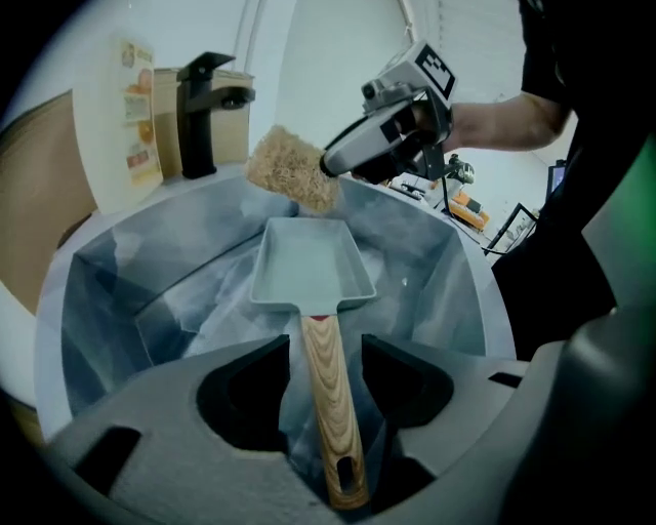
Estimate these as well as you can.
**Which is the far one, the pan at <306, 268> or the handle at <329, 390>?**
the pan

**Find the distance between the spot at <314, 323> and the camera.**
148 millimetres

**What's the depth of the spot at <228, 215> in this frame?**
223 millimetres

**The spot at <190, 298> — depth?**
179 millimetres

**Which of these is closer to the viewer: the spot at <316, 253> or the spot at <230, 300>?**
the spot at <230, 300>

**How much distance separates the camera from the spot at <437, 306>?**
174 millimetres

